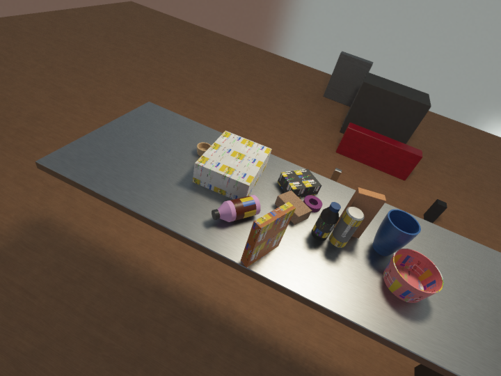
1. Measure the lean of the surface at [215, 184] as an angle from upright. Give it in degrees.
0
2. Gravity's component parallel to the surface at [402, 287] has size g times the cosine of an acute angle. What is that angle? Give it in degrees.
8
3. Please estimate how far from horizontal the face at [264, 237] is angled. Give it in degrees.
90
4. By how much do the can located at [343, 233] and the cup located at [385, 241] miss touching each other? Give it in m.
0.077
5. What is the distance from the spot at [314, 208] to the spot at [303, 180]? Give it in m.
0.112
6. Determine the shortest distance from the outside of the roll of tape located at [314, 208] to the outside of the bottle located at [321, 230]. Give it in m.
0.066
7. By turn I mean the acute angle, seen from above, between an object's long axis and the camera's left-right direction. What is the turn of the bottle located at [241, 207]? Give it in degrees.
29
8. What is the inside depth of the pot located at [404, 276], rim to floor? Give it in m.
0.067
